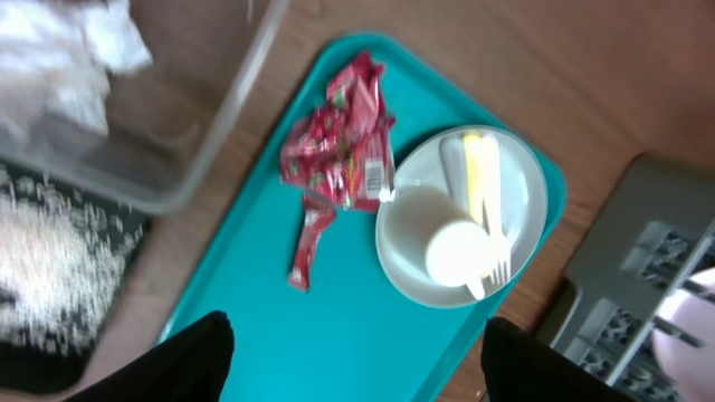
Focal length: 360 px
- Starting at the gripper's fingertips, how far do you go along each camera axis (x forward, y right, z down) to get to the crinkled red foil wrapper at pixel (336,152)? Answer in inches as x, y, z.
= (7.6, -0.7, -2.9)
